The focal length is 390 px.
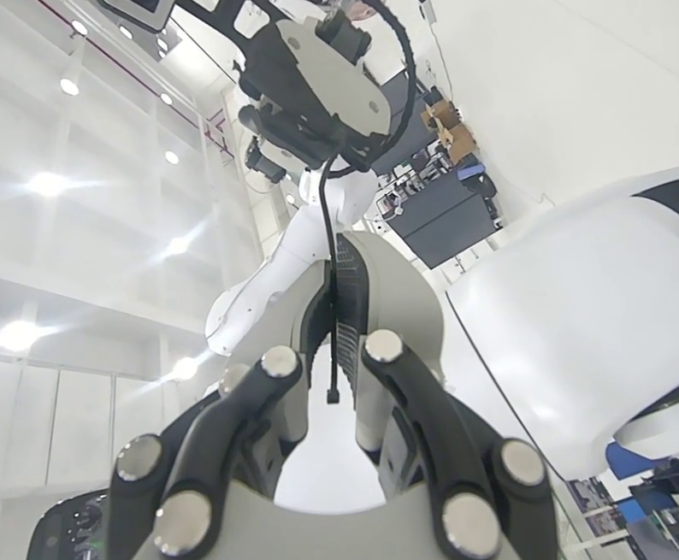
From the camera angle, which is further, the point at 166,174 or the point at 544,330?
the point at 166,174

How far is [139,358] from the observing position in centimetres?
486.0

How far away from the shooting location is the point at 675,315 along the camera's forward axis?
0.296 meters

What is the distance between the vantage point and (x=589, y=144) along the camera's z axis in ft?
6.379

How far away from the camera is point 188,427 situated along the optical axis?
0.267ft

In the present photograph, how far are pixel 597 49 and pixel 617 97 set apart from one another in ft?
0.708

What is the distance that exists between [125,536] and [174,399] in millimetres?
5409

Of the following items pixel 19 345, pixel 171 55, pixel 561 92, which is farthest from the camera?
pixel 171 55

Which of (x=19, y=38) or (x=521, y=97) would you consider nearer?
(x=521, y=97)

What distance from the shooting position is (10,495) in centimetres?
357.1

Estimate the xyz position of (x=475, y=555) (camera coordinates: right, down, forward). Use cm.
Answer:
(2.0, 4.0, 5.9)

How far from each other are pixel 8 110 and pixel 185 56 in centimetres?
354.8

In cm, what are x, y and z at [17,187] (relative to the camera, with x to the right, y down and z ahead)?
(-370.9, -107.8, 424.7)

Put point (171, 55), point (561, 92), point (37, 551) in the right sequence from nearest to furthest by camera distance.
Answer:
point (37, 551) → point (561, 92) → point (171, 55)

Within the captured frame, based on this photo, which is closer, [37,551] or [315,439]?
[315,439]

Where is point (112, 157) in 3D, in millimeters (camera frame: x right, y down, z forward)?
(-3303, -1794, 5334)

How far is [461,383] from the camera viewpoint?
1.178ft

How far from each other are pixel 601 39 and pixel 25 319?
17.244 ft

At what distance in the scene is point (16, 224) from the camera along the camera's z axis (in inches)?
161.82

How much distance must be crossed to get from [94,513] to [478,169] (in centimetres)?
442.1

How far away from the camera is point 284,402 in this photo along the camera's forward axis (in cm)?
8.6

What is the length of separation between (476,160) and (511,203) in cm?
61.6

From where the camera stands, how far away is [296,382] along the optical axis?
88mm
